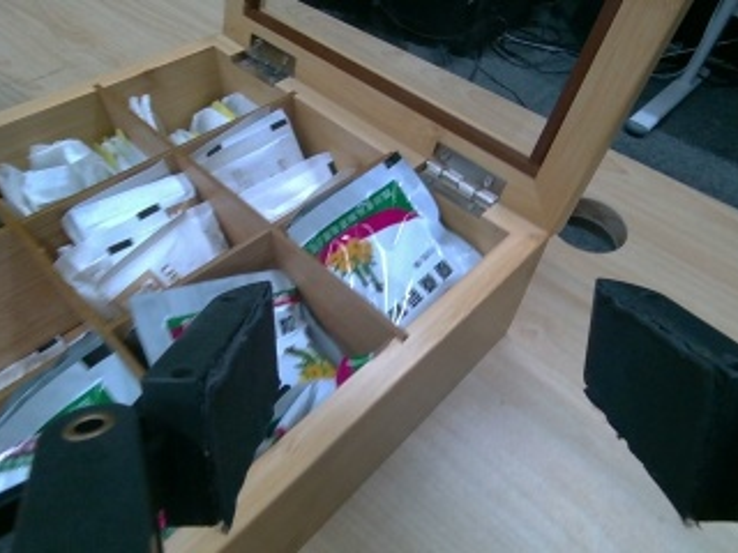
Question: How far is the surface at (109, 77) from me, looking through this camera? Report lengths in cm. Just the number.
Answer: 26.4

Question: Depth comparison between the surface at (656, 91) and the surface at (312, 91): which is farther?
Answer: surface at (656, 91)

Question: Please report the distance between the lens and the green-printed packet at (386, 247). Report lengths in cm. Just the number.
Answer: 21.8

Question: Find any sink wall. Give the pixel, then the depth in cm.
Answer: sink wall not found

